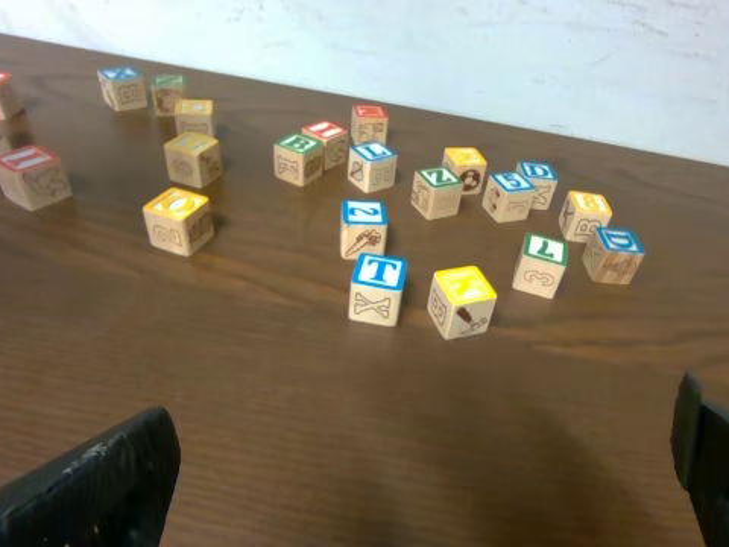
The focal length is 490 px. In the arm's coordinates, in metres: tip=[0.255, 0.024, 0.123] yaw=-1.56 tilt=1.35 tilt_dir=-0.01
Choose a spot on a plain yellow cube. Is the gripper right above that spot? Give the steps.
Plain yellow cube: at (462, 298)
Going straight down, the gripper lands: below the picture
Offset right in the picture: about 0.034 m
Offset up in the picture: about 0.162 m
Picture right, in the arm's axes = (cos(yaw), sin(yaw)) = (cos(-1.56), sin(-1.56)) = (0.011, -1.000)
Picture up, in the arm's axes = (-sin(yaw), cos(yaw)) = (1.000, 0.011)
Move = offset right * picture right + offset up * picture up = 0.034 * (0.011, -1.000) + 0.162 * (1.000, 0.011) = (0.162, -0.032) m
New position = tip + move = (0.255, 0.024) + (0.162, -0.032) = (0.417, -0.008) m
Distance to move = sqrt(0.162^2 + (-0.032)^2) = 0.165 m
Lined up (within 0.02 m)? 0.165 >= 0.02, so no
